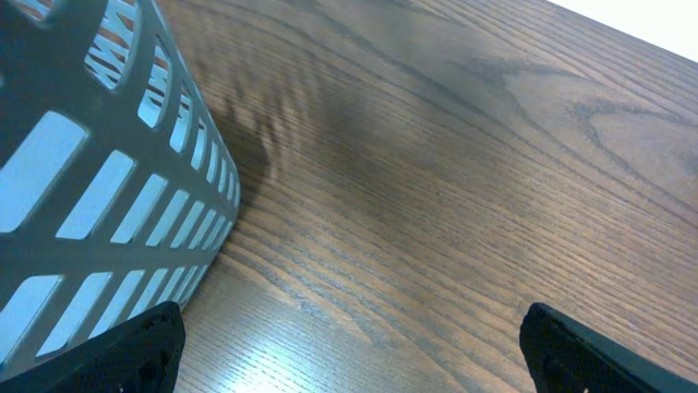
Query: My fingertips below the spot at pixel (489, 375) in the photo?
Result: no
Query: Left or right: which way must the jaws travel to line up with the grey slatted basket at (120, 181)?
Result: left
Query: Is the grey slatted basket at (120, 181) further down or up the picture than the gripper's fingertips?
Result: up
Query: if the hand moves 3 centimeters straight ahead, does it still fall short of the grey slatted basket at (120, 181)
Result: no
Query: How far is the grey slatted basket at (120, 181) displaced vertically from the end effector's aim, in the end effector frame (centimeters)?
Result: up 3.3 centimeters
